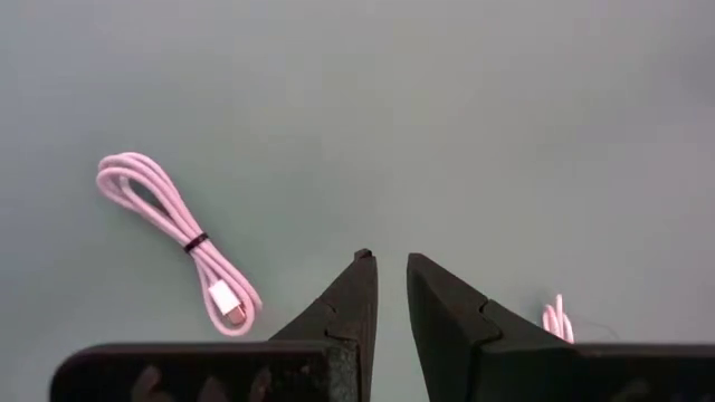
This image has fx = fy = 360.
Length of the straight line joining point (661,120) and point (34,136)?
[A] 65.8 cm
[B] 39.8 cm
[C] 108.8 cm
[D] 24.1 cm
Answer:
B
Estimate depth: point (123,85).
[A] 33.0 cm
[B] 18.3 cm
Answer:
B
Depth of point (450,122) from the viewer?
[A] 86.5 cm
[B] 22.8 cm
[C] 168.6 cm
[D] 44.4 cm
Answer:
B
